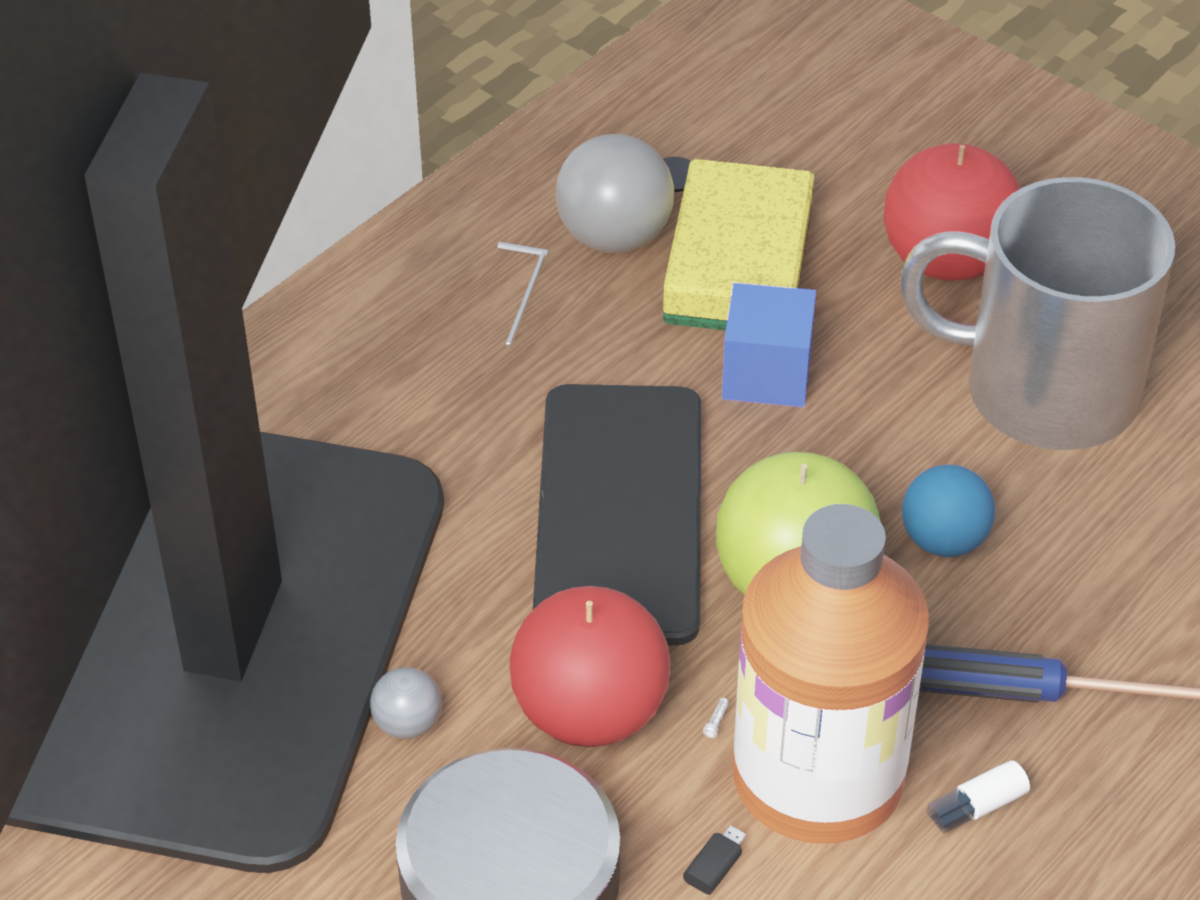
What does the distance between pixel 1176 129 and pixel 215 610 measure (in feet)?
5.819

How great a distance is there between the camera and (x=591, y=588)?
1019mm

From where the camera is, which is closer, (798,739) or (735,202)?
(798,739)

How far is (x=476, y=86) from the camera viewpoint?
8.611 feet

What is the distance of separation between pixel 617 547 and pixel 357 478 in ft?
0.395

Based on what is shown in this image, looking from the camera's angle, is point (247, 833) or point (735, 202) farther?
point (735, 202)

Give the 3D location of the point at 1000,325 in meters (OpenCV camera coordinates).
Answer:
(0.175, -0.054, 1.112)

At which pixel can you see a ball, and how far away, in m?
(948, 510), 1.072 m

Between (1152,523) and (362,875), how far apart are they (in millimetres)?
380

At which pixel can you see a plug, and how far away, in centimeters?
(979, 796), 100.0 centimeters

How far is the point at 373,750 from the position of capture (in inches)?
40.61

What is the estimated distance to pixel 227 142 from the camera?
996 mm

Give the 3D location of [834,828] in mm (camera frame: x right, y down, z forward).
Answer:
(92, 148, 993)

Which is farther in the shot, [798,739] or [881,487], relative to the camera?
[881,487]

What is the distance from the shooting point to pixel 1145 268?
3.716 feet

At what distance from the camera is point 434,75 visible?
8.651ft

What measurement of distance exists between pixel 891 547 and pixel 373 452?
232 mm

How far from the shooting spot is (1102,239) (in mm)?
1145

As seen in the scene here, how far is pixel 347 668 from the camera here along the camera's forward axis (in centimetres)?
104.7
